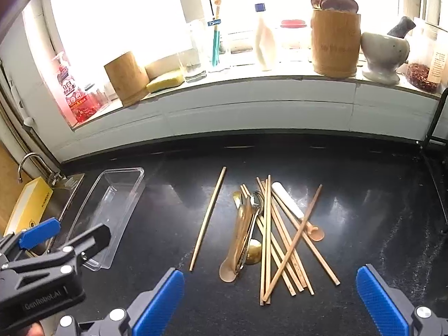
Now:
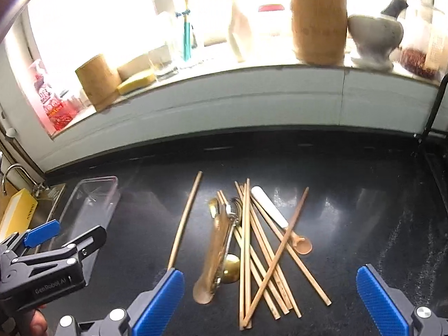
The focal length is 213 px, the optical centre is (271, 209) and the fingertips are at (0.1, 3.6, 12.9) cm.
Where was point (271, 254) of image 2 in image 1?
[289, 240]
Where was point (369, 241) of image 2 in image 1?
[373, 233]
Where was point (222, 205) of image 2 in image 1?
[246, 197]
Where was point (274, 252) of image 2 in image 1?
[291, 239]
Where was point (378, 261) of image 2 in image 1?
[380, 250]
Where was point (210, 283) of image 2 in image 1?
[235, 264]
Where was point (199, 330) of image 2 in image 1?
[221, 307]
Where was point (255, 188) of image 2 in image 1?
[275, 183]
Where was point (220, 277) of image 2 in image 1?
[244, 259]
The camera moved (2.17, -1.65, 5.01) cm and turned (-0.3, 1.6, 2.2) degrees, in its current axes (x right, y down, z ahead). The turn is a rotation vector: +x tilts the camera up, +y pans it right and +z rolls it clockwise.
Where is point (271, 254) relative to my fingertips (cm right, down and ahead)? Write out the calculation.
Same point in image 1: (289, 240)
Lens distortion: small
With the camera's turn undone = (289, 240) rotated by (0.3, -1.6, -2.2) degrees = (284, 238)
Disparity in y = 238 - 254 = -16 px
Pixels from centre = 238 - 209 = 29 px
Depth = (focal length · move down - pixels from centre · move ahead) / disparity = (213 · (-1.65) - 29 · 5.01) / (-16) = (-351.45 - 145.29) / (-16) = -496.74 / (-16) = 31.0 cm
Right of the camera = (x - centre x) · depth / focal length = (271 - 271) · 31.0 / 213 = 0.0 cm
Down from the camera = (y - centre y) · depth / focal length = (254 - 209) · 31.0 / 213 = 6.5 cm
Offset = (right, down, depth) - fingertips = (0.0, 6.5, 31.0) - (0.1, 3.6, 12.9) = (-0.1, 2.9, 18.1) cm
Between the fingers? no
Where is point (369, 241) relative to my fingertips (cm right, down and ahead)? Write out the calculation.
Same point in image 1: (373, 233)
Lens distortion: too large to triangulate
Depth by eye ≈ 30.5 cm
Right of the camera ≈ 15.4 cm
Down from the camera ≈ 5.0 cm
Offset = (right, down, depth) - fingertips = (15.4, 5.0, 30.5) - (0.1, 3.6, 12.9) = (15.3, 1.4, 17.6) cm
Between the fingers? no
